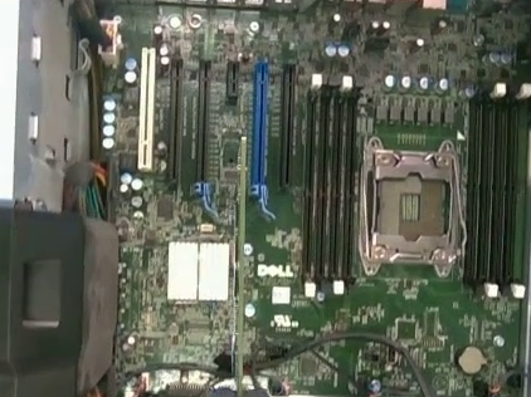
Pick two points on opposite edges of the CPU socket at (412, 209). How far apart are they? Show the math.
True size ~ 8.4 cm
Endpoints: (412, 151), (412, 263)
Size in pixels = 263 - 151 = 112 px
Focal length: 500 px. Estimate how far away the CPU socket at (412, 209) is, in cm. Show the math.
Distance = focal length * true size / size in pixels = 500 * 8.4 / 112 = 37.5 cm
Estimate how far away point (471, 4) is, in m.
0.373
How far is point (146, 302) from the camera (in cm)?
36.8
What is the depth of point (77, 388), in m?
0.254
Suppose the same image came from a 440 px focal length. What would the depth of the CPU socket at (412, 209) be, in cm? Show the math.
Distance = focal length * true size / size in pixels = 440 * 8.4 / 112 = 33.0 cm
